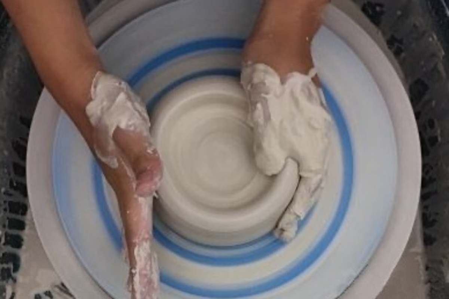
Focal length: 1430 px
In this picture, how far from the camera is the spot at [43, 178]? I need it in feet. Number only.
4.6
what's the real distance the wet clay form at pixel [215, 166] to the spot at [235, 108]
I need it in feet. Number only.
0.2
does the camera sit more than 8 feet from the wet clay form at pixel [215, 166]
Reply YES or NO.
NO
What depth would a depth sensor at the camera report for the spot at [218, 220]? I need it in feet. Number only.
4.3
